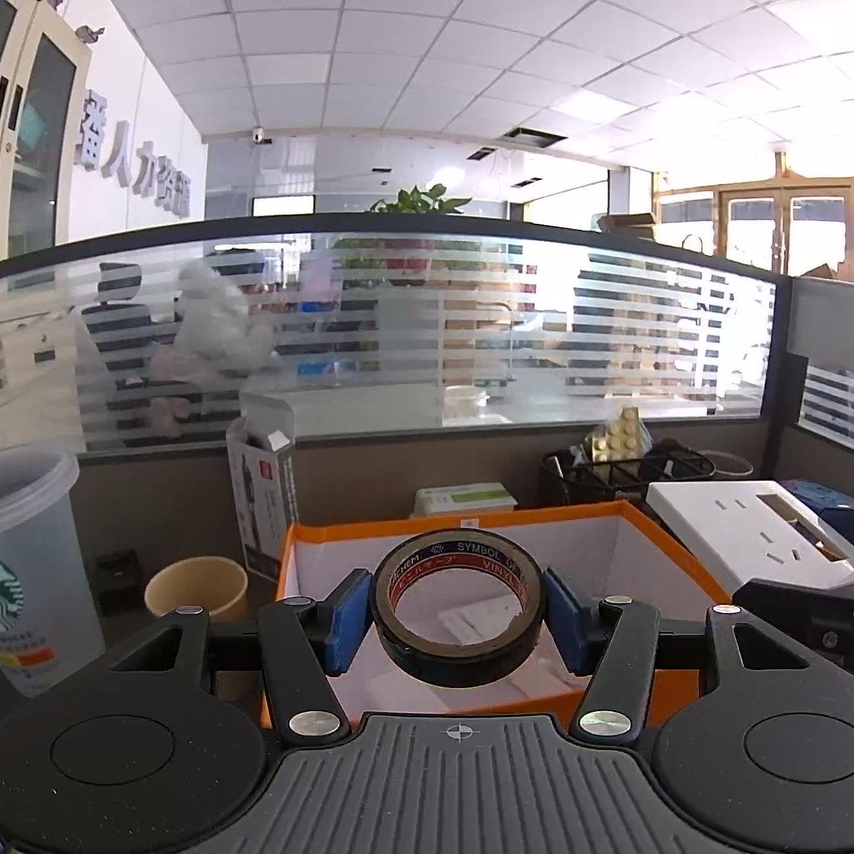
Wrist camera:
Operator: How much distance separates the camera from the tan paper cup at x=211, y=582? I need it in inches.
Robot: 12.9 in
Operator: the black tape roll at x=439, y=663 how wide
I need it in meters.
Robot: 0.046 m
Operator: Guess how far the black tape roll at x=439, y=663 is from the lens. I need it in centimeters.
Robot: 11.6 cm
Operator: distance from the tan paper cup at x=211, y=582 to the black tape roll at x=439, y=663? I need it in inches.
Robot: 11.1 in
